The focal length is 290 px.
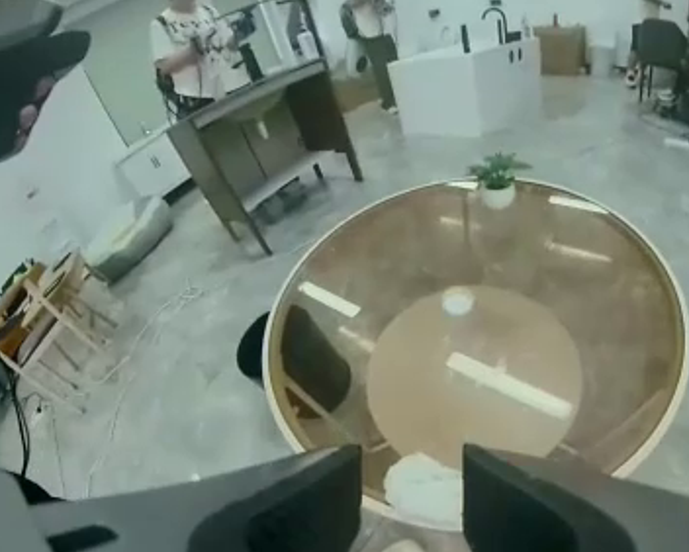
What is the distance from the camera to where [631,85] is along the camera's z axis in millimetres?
1956

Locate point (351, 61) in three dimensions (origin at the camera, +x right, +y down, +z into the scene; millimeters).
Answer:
(-16, -2201, 2759)

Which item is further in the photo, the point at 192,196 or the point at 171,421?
the point at 192,196

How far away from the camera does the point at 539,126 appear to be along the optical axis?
5.517ft

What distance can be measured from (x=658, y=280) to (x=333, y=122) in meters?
1.684

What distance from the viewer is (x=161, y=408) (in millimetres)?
1053

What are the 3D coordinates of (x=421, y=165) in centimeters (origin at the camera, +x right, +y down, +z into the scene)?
(44.5, -67.8, 170.4)

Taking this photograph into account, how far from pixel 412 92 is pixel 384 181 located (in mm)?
849

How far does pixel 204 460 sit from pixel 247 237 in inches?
49.98

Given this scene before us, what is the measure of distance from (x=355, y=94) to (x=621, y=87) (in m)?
3.160

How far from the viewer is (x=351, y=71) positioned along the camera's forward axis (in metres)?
2.837

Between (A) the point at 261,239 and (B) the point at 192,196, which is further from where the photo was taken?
(B) the point at 192,196

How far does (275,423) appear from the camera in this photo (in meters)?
0.825

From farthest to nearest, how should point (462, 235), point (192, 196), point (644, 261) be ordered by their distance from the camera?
point (192, 196), point (462, 235), point (644, 261)

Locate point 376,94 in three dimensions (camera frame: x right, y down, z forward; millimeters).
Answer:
(340, -2400, 3640)

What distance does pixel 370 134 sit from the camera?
2521 millimetres

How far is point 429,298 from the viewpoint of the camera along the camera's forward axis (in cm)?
66.2

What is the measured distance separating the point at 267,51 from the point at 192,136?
11.889 feet

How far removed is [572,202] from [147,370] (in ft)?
5.435

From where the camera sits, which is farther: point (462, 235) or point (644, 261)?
point (462, 235)

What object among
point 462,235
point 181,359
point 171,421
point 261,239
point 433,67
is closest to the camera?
point 462,235

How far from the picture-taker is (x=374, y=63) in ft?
8.631

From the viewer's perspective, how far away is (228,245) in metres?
1.835
